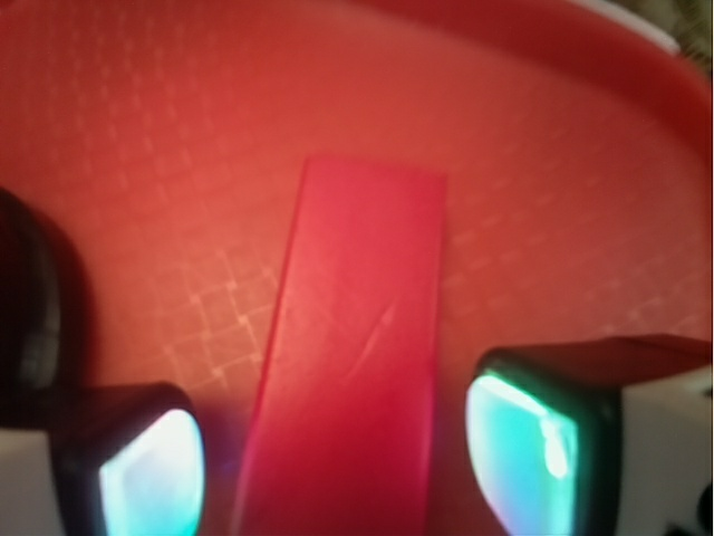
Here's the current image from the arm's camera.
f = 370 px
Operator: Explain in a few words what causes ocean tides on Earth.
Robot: Gravity of the Moon and Sun
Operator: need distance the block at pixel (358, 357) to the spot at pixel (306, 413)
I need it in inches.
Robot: Approx. 0.6 inches.
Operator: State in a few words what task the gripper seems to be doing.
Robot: Picking up a red block
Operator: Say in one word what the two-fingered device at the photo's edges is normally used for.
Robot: Grasping
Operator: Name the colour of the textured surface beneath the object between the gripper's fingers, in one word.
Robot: Red
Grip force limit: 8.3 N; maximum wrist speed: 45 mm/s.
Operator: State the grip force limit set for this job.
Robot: The grip force limit is 8.3 N.
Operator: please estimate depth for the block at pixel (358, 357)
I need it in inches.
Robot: Approx. 2.9 inches.
